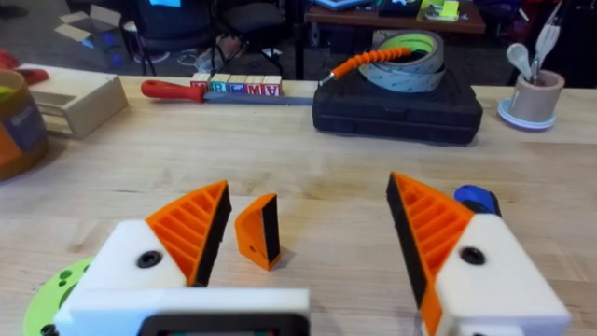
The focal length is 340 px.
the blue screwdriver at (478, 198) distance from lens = 35.5 cm
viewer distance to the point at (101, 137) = 50.1 cm
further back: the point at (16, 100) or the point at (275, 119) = the point at (275, 119)
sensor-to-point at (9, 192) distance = 41.1 cm
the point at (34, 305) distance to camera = 28.1 cm
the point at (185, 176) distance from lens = 43.4 cm
